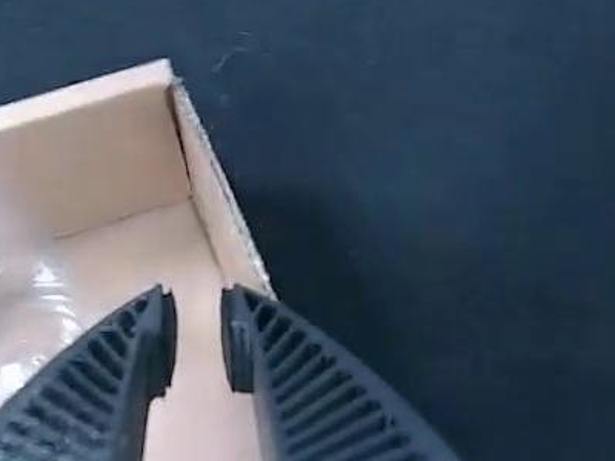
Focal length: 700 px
whats closer to the camera the point at (586, 189) or the point at (216, 188)
The point at (216, 188).
whats closer to the camera the box located at (93, 142) or the point at (452, 208)
The box located at (93, 142).
whats closer to the camera the point at (186, 368) or the point at (42, 398)
The point at (42, 398).
whats closer to the camera the point at (226, 220) or the point at (212, 308)
The point at (226, 220).
So how far is the box located at (93, 142) from the point at (226, 220)?
roughly 38 mm
Can you estimate how far the point at (212, 308) is from the point at (186, 368)?
Roughly 16 mm in a straight line.
